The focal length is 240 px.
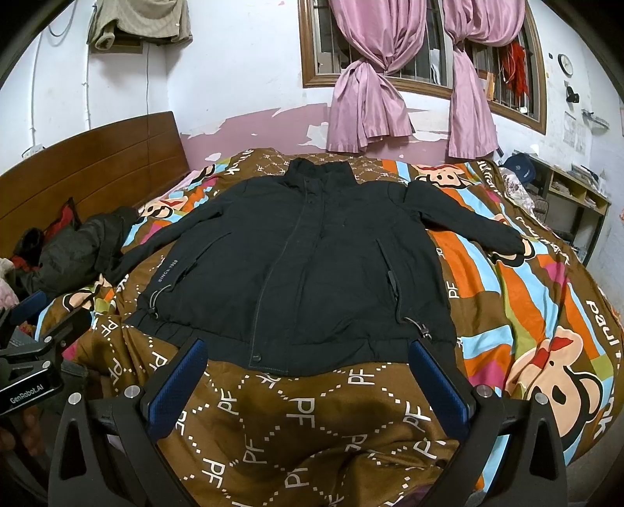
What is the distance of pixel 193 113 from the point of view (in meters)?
1.195

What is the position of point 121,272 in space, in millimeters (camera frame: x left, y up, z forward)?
(447, -1, 444)

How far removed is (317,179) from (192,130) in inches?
46.60

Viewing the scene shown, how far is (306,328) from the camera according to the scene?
311 millimetres

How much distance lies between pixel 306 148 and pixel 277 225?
3.380ft

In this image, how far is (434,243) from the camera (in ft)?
1.549

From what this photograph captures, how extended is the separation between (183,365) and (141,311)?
0.970ft

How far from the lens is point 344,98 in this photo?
105.5cm

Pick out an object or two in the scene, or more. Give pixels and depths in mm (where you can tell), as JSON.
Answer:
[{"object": "headboard", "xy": [90, 167]}, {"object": "jacket", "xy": [304, 273], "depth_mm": 391}]

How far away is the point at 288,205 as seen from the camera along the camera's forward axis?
1.986 feet

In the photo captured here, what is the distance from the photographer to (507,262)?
49.3cm

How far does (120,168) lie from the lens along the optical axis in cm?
81.2

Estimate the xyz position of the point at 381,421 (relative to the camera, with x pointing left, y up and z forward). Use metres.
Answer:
(-0.070, -0.143, 0.188)

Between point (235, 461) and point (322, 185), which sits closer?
point (235, 461)

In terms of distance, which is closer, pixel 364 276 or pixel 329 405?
pixel 329 405

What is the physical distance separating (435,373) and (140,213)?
1.085 metres

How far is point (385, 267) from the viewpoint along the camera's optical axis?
412 mm

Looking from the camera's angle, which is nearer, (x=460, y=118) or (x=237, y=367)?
(x=237, y=367)
